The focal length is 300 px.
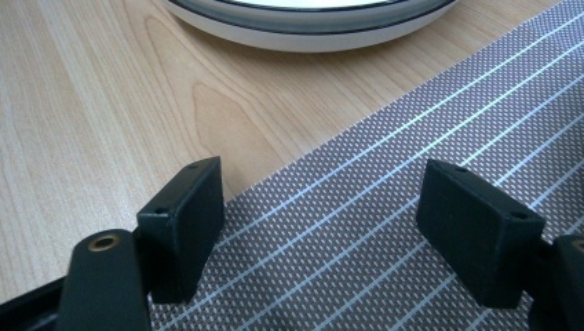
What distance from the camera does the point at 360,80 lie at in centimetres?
13.7

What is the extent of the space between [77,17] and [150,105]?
0.082 meters

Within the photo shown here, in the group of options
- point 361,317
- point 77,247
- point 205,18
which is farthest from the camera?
point 205,18

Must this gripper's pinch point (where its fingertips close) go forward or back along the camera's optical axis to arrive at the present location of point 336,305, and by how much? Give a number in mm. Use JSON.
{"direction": "back", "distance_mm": 21}

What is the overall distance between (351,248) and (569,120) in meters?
0.110

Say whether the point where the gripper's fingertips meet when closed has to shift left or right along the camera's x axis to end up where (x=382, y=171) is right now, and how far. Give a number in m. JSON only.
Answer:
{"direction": "right", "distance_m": 0.026}

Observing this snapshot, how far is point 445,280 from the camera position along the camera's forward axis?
9.5cm

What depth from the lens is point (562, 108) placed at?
0.128 m

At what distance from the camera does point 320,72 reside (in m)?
0.140

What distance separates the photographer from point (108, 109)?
0.424 feet

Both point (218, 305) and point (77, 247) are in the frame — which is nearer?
point (77, 247)

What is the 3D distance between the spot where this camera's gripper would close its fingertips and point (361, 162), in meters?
0.020

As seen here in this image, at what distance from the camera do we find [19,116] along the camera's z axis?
0.128 m

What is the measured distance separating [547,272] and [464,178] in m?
0.025

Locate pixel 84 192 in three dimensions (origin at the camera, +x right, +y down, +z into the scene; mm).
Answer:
(-77, 10, 110)

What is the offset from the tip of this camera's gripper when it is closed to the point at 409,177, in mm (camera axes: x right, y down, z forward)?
(36, -2, 0)

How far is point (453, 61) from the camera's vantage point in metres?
0.143

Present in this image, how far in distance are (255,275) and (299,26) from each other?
0.281 feet

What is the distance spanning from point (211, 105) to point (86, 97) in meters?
0.057

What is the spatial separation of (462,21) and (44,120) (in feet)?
0.675

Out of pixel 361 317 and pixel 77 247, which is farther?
pixel 361 317

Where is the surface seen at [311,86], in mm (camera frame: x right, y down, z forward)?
(9, -35, 135)

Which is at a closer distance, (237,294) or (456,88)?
(237,294)

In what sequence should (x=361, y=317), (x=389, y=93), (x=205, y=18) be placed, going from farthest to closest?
1. (x=389, y=93)
2. (x=205, y=18)
3. (x=361, y=317)

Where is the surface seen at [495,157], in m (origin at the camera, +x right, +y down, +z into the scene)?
(0.080, -0.003, 0.117)

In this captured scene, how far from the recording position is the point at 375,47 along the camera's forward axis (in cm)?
14.8

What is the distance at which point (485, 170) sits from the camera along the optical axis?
11.4 cm
